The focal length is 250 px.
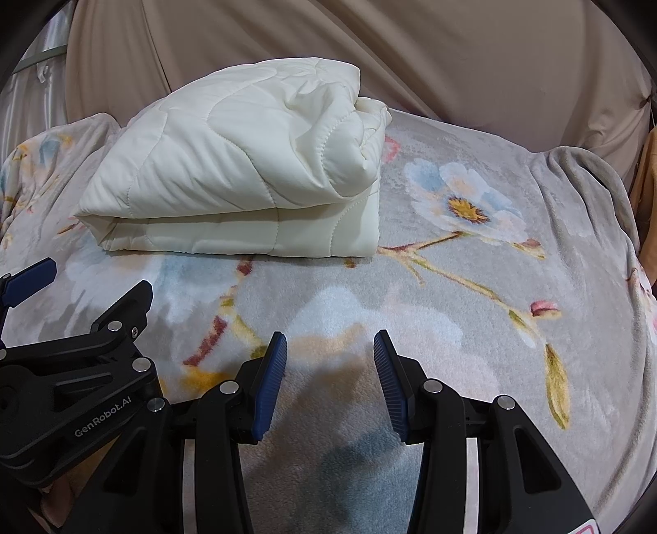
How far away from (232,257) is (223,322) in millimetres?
56

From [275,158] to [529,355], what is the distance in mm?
206

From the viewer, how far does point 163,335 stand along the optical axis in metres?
0.131

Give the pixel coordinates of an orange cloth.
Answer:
(647, 206)

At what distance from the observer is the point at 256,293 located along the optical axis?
6.33 inches

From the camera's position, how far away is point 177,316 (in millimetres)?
142

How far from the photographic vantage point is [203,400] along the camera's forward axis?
0.222ft

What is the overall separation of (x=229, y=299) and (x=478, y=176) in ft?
1.125

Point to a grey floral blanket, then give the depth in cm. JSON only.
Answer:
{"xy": [472, 255], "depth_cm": 20.1}

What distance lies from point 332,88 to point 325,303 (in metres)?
0.138

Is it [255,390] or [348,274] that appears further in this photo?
[348,274]

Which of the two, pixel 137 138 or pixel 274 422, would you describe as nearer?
pixel 274 422

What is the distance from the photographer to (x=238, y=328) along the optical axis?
142 millimetres

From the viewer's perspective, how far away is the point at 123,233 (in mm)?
160

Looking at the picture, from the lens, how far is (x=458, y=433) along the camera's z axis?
0.178 ft

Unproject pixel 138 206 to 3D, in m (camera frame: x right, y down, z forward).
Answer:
(-0.133, -0.048, 0.133)

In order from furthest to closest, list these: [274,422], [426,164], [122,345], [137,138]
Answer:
[426,164]
[137,138]
[274,422]
[122,345]

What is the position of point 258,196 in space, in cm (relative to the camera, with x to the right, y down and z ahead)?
(-4.0, -4.4, 13.0)

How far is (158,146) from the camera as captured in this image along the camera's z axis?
0.125 meters
